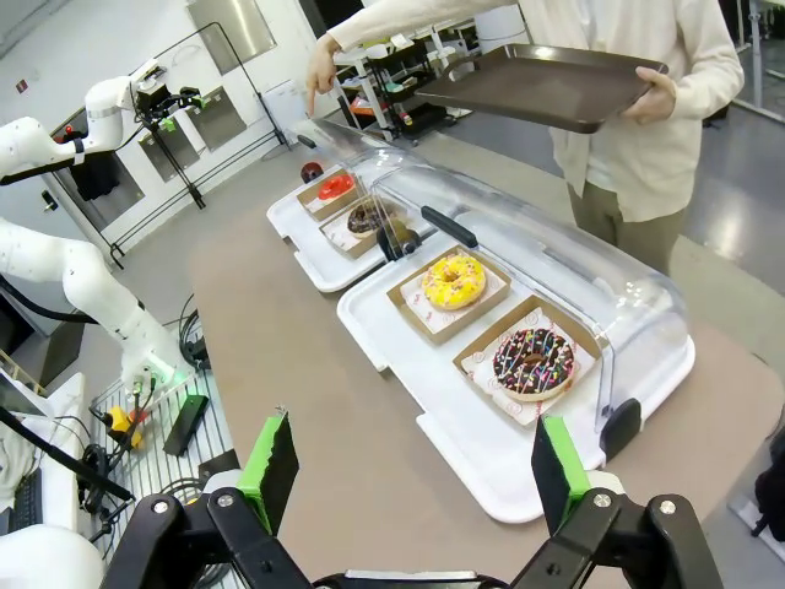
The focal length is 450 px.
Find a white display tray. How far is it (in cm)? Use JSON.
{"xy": [481, 442], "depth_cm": 47.7}
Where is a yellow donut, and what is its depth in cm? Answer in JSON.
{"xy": [454, 282], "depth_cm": 63.2}
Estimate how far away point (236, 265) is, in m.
0.982
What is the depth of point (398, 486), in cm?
48.5
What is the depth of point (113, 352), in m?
2.584
